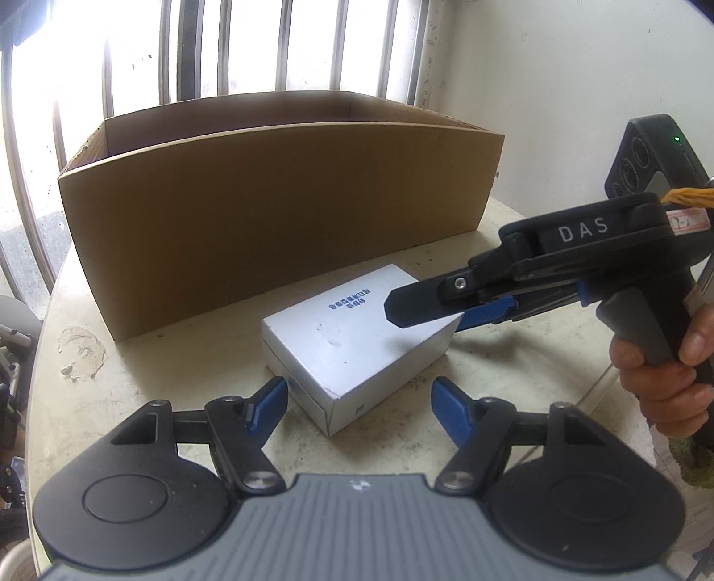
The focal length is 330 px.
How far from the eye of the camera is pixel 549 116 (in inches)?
23.63

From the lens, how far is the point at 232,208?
19.2cm

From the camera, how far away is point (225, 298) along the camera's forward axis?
0.745 ft

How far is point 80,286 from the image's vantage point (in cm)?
22.2

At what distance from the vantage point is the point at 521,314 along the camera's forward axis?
21.7 cm

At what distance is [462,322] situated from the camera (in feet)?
0.712

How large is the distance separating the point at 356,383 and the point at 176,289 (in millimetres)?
135

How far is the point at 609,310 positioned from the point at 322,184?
0.634ft

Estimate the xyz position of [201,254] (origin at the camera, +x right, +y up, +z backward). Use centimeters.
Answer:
(-9.6, 3.3, -19.7)

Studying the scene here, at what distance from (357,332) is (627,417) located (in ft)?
0.701

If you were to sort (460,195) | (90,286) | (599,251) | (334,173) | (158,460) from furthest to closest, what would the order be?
1. (460,195)
2. (334,173)
3. (90,286)
4. (599,251)
5. (158,460)

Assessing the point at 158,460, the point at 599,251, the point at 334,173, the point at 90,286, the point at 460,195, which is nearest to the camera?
the point at 158,460

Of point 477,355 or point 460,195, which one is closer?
point 477,355

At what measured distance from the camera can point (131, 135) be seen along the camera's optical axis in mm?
333

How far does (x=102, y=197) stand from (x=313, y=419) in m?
0.163

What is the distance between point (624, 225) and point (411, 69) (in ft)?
2.889

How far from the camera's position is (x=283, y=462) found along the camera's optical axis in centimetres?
15.1

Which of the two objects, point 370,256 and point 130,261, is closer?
point 130,261

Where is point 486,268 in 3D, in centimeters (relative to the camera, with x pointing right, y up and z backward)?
(5.4, 1.6, -13.2)

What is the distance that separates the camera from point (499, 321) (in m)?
0.217

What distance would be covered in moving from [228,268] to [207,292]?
2.2 centimetres

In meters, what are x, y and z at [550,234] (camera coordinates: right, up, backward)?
(0.077, 0.028, -0.116)

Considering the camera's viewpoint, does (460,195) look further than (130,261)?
Yes
